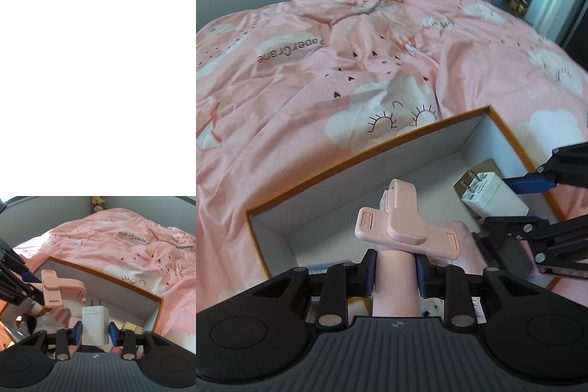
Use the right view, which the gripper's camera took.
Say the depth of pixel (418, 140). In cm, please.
23.9 cm
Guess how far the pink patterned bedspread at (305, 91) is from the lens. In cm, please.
32.7 cm
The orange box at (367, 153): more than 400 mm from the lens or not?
no
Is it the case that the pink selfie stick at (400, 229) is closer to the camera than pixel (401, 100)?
yes
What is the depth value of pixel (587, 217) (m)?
0.108 m
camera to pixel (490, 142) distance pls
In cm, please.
27.4 cm
